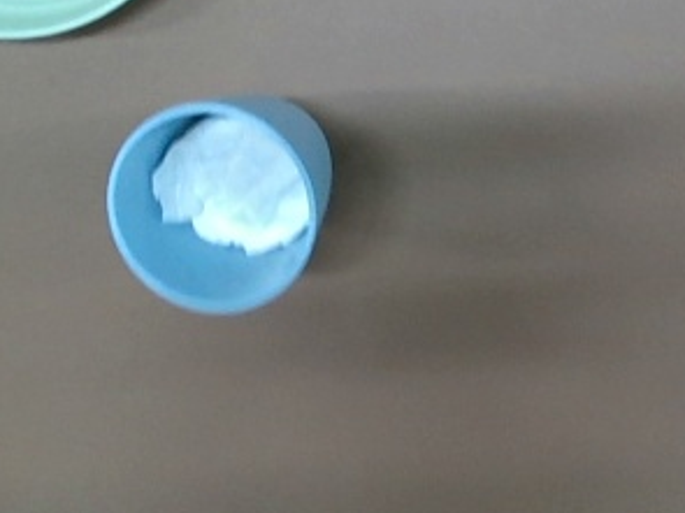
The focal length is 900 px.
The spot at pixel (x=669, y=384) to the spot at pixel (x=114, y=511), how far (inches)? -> 11.8 in
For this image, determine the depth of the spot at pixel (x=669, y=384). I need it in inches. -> 17.2 in
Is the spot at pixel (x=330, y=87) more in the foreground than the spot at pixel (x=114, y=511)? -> Yep
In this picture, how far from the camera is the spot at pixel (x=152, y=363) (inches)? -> 18.6 in
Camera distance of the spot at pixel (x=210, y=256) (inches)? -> 15.2 in
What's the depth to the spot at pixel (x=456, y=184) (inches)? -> 16.6 in
